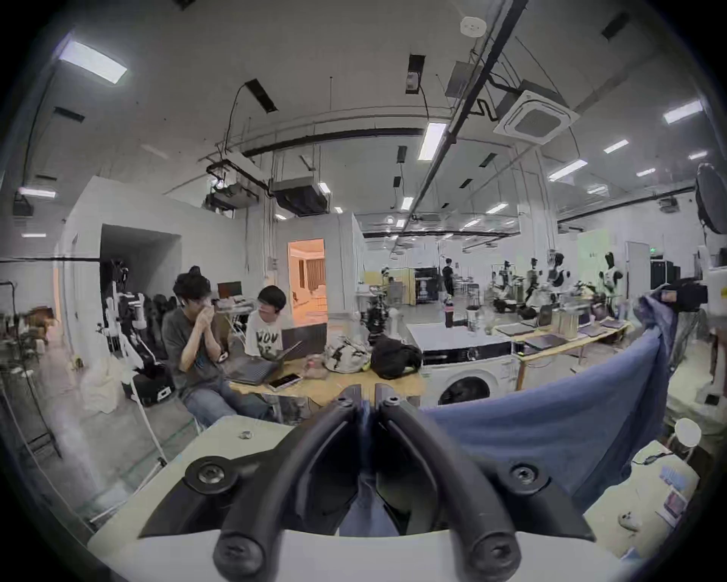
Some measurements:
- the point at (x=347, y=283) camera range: 605.6 cm
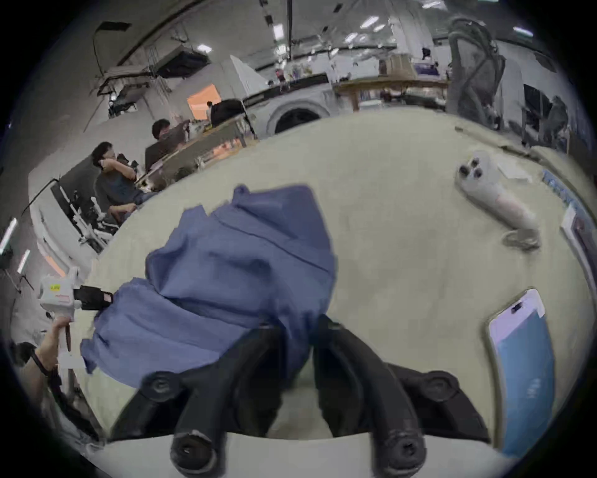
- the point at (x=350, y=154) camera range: 30.1 cm
